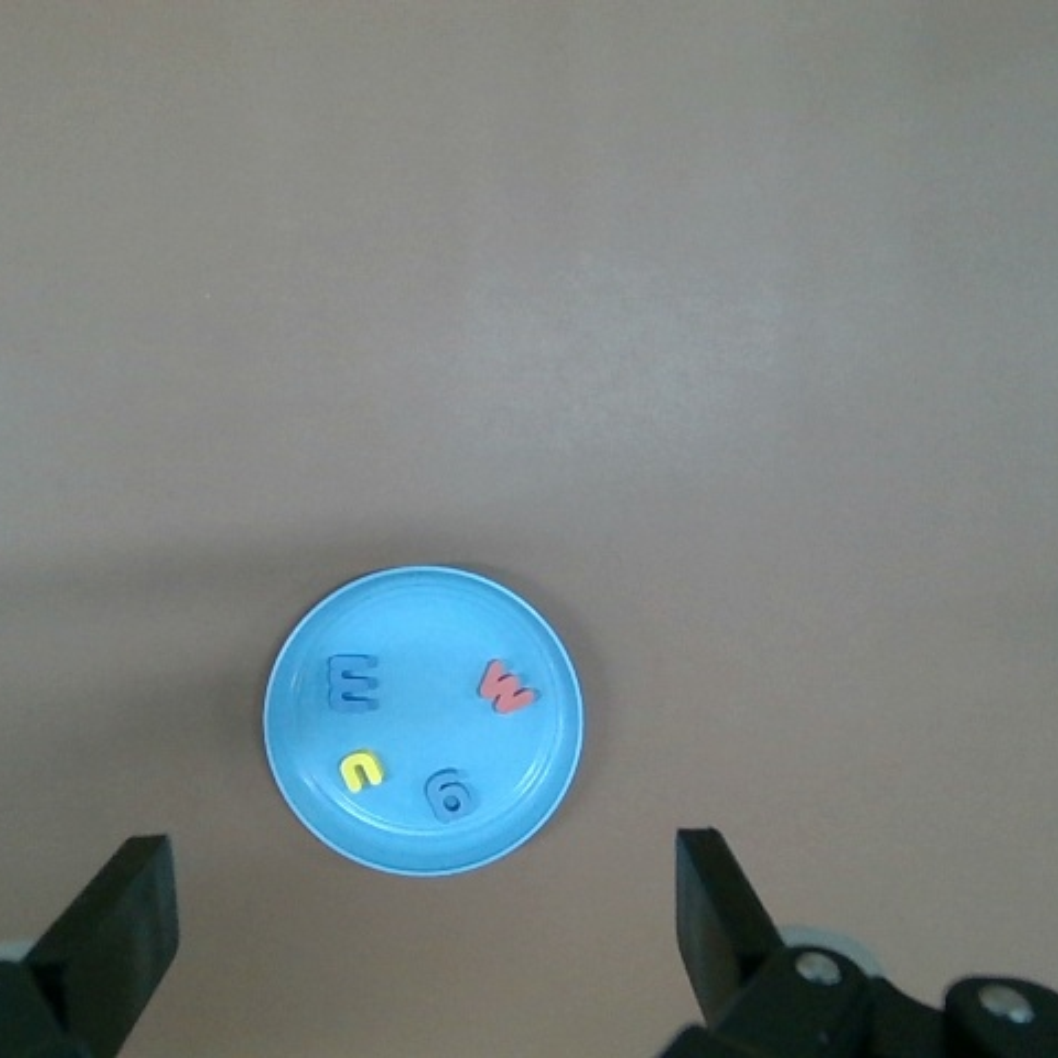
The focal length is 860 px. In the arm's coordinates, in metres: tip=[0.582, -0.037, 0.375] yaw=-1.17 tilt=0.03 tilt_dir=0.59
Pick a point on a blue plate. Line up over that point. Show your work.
Blue plate: at (422, 710)
Spot straight below the gripper: (462, 579)
Error right in the image ≈ -0.027 m
Error up in the image ≈ -0.087 m
Image right, in the arm's axes = (cos(yaw), sin(yaw)) = (cos(-1.17), sin(-1.17)) = (0.390, -0.921)
Image up, in the arm's axes = (-sin(yaw), cos(yaw)) = (0.921, 0.390)
Move = error right × image right + error up × image up = -0.027 × (0.390, -0.921) + (-0.087) × (0.921, 0.390) = (-0.091, -0.009) m
Goal = tip + move = (0.582, -0.037) + (-0.091, -0.009) = (0.491, -0.046) m
Distance to move = √((-0.091)² + (-0.009)²) = 0.091 m
Lined up before the move (within 0.02 m)? 0.091 ≥ 0.02, so no
